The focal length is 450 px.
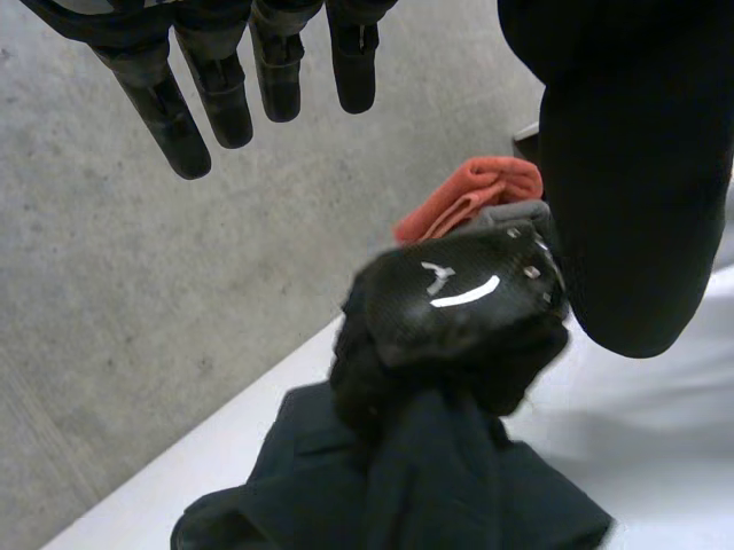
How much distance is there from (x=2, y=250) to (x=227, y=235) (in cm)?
31.1

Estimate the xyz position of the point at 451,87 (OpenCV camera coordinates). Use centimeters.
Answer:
(26.2, -60.4, 141.4)

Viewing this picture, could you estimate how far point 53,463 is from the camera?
0.56 meters

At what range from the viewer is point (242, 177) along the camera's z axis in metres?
0.82

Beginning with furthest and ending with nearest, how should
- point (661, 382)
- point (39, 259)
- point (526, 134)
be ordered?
point (526, 134) > point (39, 259) > point (661, 382)

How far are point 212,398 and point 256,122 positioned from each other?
51.2 centimetres

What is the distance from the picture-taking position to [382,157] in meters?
1.11

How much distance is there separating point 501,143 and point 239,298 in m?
1.22

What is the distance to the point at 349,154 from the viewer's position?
3.380ft

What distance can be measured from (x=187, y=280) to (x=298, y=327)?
229 millimetres

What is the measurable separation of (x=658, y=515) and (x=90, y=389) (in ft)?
2.09

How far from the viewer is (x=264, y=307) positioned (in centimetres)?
80.9

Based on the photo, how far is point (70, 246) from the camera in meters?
0.61

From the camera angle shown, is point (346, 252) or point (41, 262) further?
point (346, 252)

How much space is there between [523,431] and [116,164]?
0.66 m

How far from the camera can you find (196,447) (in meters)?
0.61

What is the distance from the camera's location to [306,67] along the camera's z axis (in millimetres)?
977

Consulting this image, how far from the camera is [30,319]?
1.846ft

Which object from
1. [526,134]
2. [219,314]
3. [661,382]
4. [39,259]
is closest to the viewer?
[661,382]

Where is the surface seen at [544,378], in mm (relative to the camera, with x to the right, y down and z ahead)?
(161, 92, 411)

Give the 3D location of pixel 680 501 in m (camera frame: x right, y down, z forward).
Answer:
(0.175, 0.125, 0.250)

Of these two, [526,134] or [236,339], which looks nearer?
[236,339]

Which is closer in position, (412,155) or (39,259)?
(39,259)
